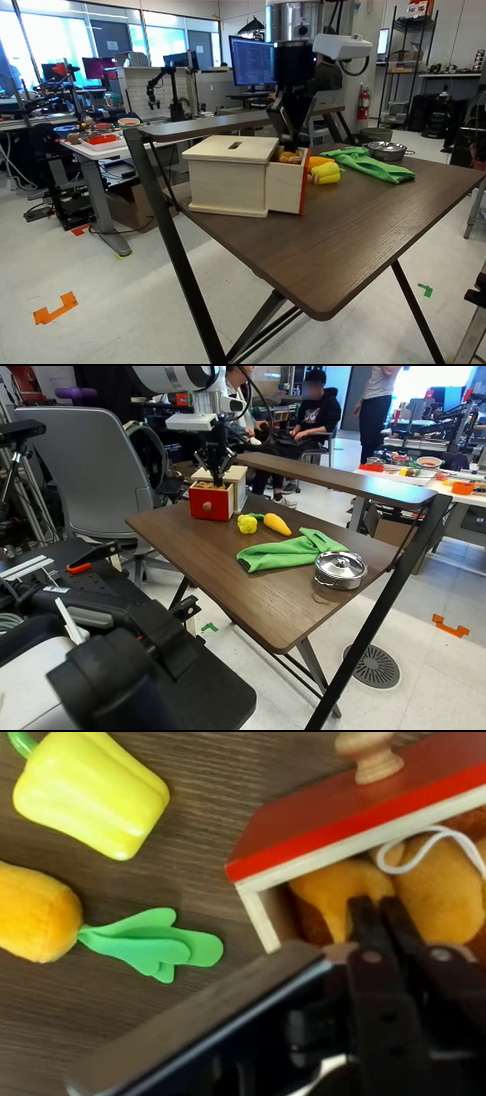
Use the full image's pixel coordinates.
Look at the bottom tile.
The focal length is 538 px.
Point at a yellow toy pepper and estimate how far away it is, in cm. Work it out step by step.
Position in the image: (92, 787)
Endpoints: (15, 748), (159, 816)
Apparent size = √((159 - 15)² + (816 - 748)²) = 159 px
Physical size ≈ 6.8 cm
Depth = focal length · physical size / apparent size = 538 · 6.8 / 159 = 23.0 cm
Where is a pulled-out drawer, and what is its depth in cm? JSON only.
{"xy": [430, 776], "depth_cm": 17.2}
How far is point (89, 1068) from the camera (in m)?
0.089
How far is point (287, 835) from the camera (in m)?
0.176
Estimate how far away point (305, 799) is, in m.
0.228
